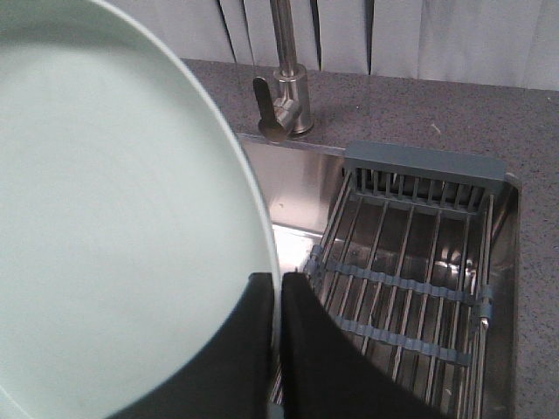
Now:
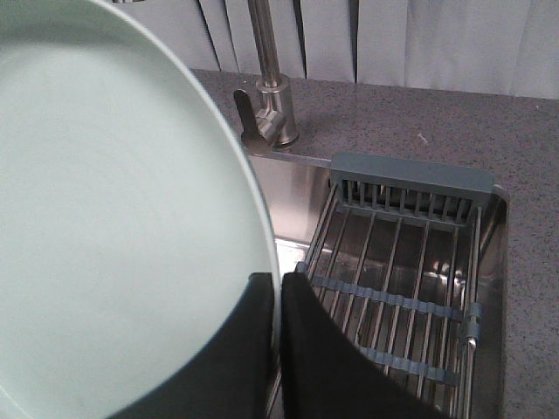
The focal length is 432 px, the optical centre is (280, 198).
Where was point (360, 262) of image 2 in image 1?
[373, 248]
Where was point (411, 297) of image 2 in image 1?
[424, 281]
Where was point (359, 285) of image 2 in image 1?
[372, 269]
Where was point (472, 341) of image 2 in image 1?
[485, 321]
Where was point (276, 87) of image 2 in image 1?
[293, 76]
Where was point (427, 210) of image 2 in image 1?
[440, 199]
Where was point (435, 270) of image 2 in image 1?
[444, 259]
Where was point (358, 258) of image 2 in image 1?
[371, 245]
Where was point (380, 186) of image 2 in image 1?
[393, 174]
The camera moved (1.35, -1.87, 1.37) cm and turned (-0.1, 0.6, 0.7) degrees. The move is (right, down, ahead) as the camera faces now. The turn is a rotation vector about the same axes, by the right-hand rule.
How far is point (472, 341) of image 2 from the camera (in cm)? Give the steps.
In image 1: (485, 321)
Lens distortion: small
Without the rotation = (485, 321) rotated by (0.1, -0.6, -0.7) degrees = (481, 317)
Parallax in y = 317 - 341 = -24 px
Pixels from centre = 317 - 198 = 119 px
Depth = (focal length × move down - pixels from centre × move ahead) / parallax = (432 × (-1.87) - 119 × 1.37) / (-24) = (-807.84 - 163.03) / (-24) = -970.87 / (-24) = 40.5 cm
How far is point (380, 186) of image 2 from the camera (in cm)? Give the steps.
In image 1: (393, 174)
Lens distortion: small
Without the rotation = (393, 174) rotated by (0.1, -0.6, -0.7) degrees = (388, 172)
Parallax in y = 172 - 186 = -14 px
Pixels from centre = 172 - 198 = -26 px
Depth = (focal length × move down - pixels from centre × move ahead) / parallax = (432 × (-1.87) - (-26) × 1.37) / (-14) = (-807.84 - (-35.62)) / (-14) = -772.22 / (-14) = 55.2 cm
